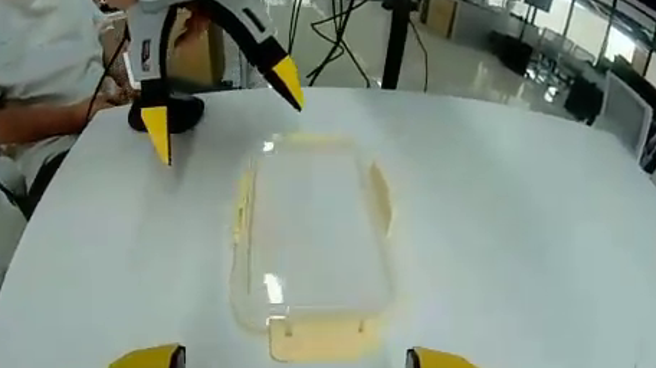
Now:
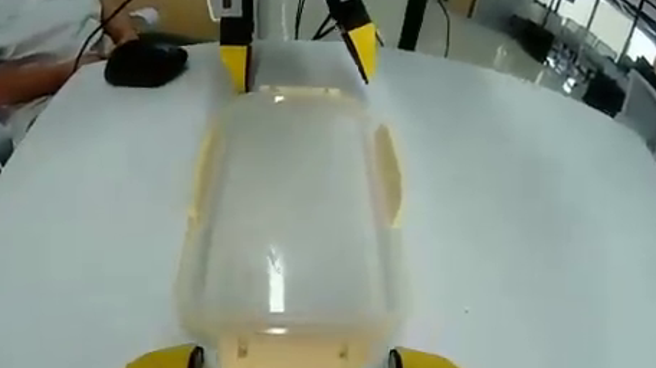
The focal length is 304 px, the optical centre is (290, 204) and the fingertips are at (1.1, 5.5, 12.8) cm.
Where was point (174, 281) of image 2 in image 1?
[225, 286]
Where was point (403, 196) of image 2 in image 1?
[393, 212]
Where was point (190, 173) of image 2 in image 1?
[225, 204]
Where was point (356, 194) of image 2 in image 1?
[357, 215]
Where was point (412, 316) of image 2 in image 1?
[408, 301]
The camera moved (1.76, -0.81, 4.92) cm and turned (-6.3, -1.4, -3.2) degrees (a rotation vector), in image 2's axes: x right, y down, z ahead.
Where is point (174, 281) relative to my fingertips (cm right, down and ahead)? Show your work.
Same point in image 1: (225, 286)
Lens distortion: small
Without the rotation = (225, 286) rotated by (6.3, 1.4, 3.2) degrees = (231, 247)
Disparity in x = 231 − 174 = 57 px
Pixels from centre = 231 − 290 = -59 px
Depth = (focal length × move right − pixels from centre × move ahead) ÷ disparity = (304 × 1.76 − (-59) × 4.92) ÷ 57 = (535.04 − (-290.28)) ÷ 57 = 825.32 ÷ 57 = 14.5 cm
Right of the camera ≈ -6.0 cm
Down from the camera ≈ 3.9 cm
From the fingertips = (right, down, depth) − fingertips = (-6.0, 3.9, 14.5) − (1.1, 5.5, 12.8) = (-7.1, -1.6, 1.7) cm
Would closing now pinch that exact spot? no
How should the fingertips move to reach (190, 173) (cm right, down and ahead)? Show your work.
Same point in image 1: (225, 204)
Lens distortion: small
Without the rotation = (225, 204) rotated by (6.3, 1.4, 3.2) degrees = (233, 167)
Disparity in x = 233 − 190 = 43 px
Pixels from centre = 233 − 290 = -57 px
Depth = (focal length × move right − pixels from centre × move ahead) ÷ disparity = (304 × 1.76 − (-57) × 4.92) ÷ 43 = (535.04 − (-280.44)) ÷ 43 = 815.48 ÷ 43 = 19.0 cm
Right of the camera ≈ -6.6 cm
Down from the camera ≈ -2.1 cm
From the fingertips = (right, down, depth) − fingertips = (-6.6, -2.1, 19.0) − (1.1, 5.5, 12.8) = (-7.7, -7.6, 6.2) cm
Would closing now pinch that exact spot? no
